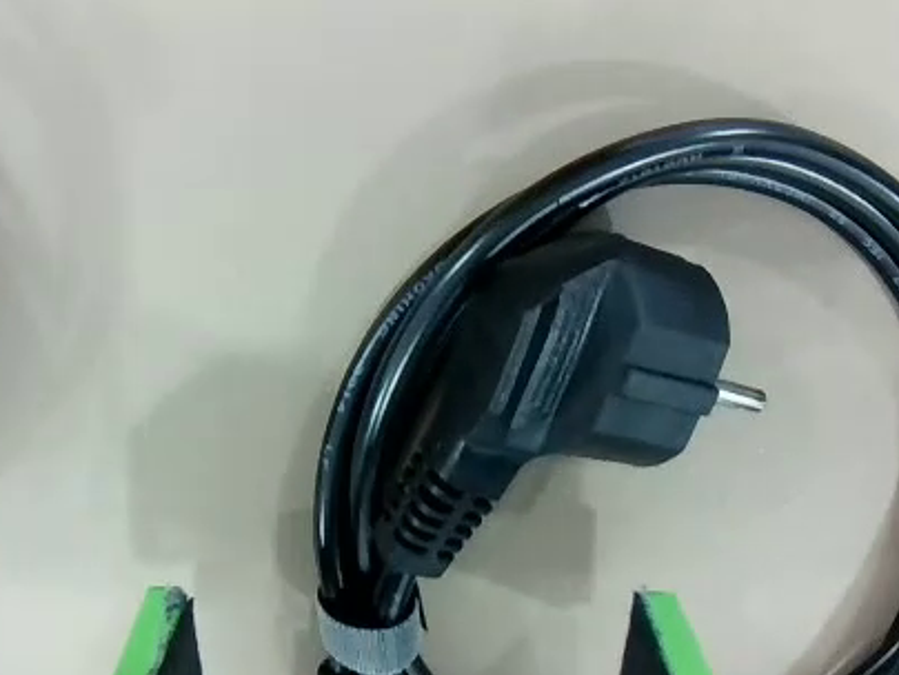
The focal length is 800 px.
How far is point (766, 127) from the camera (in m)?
0.12
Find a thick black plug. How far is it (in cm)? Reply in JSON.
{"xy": [587, 349], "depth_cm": 11.8}
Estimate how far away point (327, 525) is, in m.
0.14
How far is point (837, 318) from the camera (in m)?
0.15
